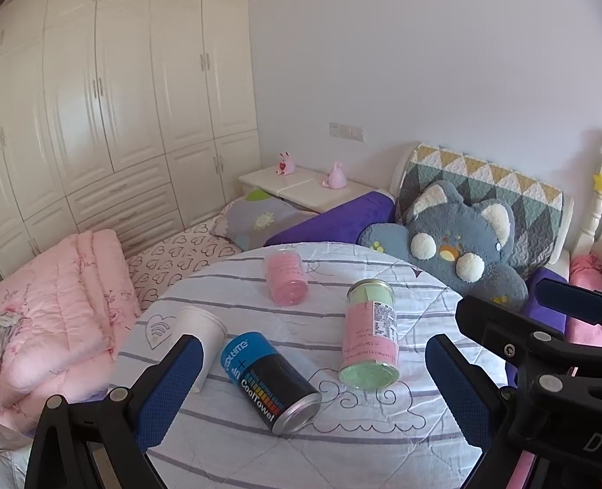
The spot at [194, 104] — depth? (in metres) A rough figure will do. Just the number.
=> 1.68
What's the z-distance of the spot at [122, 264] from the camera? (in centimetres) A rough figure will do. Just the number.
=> 101
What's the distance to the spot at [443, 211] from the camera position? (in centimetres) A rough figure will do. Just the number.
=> 82
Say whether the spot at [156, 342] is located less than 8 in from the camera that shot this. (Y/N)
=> N
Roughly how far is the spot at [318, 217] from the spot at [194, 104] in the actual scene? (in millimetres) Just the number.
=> 1451
